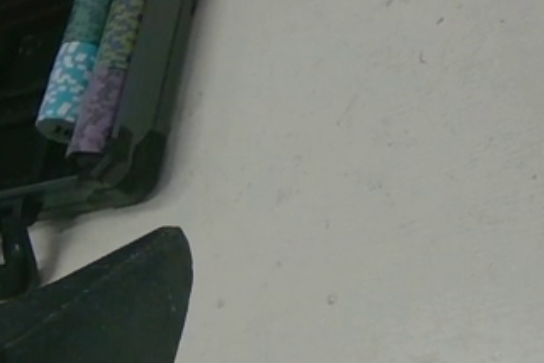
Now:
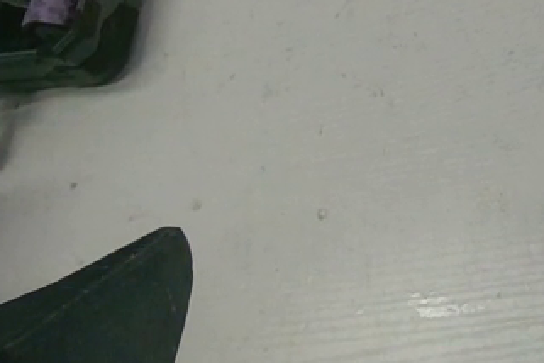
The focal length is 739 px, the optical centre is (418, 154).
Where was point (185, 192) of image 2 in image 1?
[210, 292]
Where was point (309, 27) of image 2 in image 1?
[314, 135]
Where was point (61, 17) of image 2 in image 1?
[99, 146]
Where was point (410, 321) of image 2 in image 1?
out of view
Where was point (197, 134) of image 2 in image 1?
[219, 239]
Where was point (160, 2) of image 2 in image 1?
[185, 127]
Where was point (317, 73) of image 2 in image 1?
[323, 174]
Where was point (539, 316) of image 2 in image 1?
out of view
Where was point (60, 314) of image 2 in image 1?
on the gripper
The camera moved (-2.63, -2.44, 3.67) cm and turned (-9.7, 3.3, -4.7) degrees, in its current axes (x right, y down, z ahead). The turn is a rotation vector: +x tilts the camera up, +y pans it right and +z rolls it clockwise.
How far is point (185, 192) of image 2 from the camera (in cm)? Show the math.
In image 1: (210, 292)
Lens distortion: small
Without the rotation = (210, 292) rotated by (9.7, -3.3, 4.7) degrees = (161, 148)
Parallax in y = 148 - 192 = -44 px
Pixels from centre = 148 - 154 = -6 px
Depth = (focal length * move down - pixels from centre * move ahead) / parallax = (739 * (-2.44) - (-6) * 3.67) / (-44) = (-1803.16 - (-22.02)) / (-44) = -1781.14 / (-44) = 40.5 cm
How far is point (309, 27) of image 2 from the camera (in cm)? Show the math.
In image 1: (314, 135)
Lens distortion: small
Without the rotation = (314, 135) rotated by (9.7, -3.3, 4.7) degrees = (275, -3)
Parallax in x = 275 - 309 = -34 px
Pixels from centre = 275 - 418 = -143 px
Depth = (focal length * move right - pixels from centre * move ahead) / parallax = (739 * (-2.63) - (-143) * 3.67) / (-34) = (-1943.57 - (-524.81)) / (-34) = -1418.76 / (-34) = 41.7 cm
